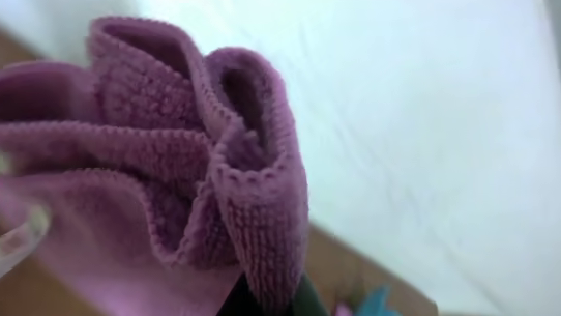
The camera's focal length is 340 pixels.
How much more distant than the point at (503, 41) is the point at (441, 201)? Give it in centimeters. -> Approx. 23.6cm
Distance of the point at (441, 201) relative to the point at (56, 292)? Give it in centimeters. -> Approx. 52.6cm
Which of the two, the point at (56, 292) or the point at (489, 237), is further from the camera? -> The point at (489, 237)
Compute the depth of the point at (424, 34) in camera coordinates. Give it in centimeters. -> Approx. 30.8cm
